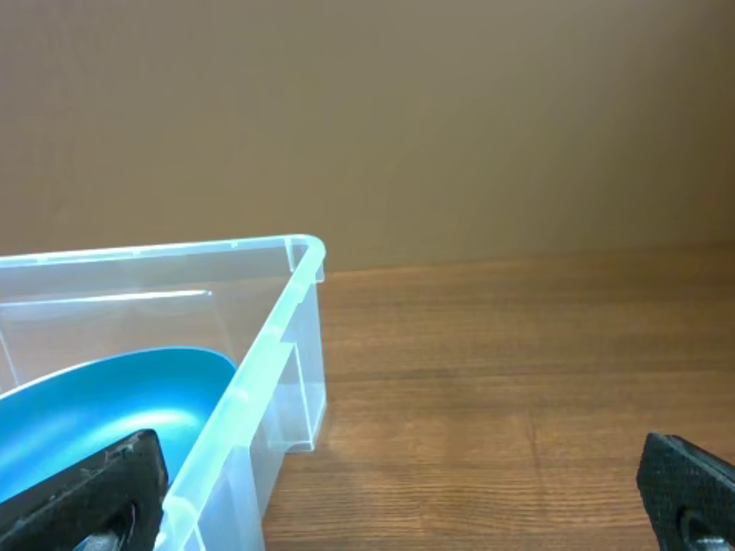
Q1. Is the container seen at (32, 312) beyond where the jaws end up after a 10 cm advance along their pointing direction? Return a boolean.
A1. true

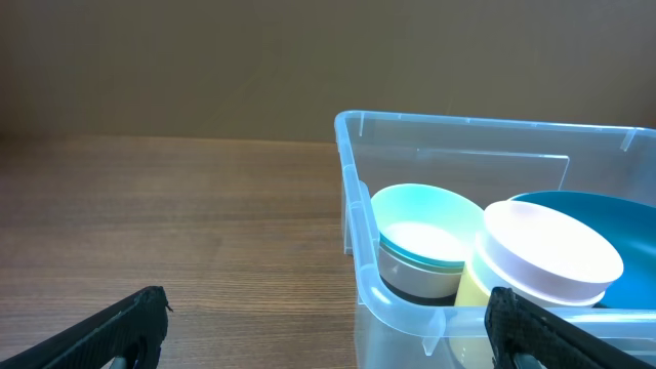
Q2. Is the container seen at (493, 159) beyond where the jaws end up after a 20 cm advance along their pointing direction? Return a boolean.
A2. true

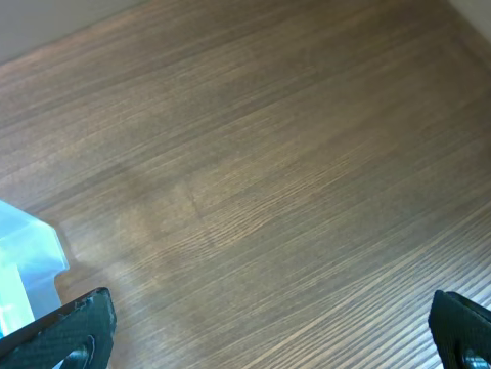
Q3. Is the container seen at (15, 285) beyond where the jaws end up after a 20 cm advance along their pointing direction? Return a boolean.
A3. false

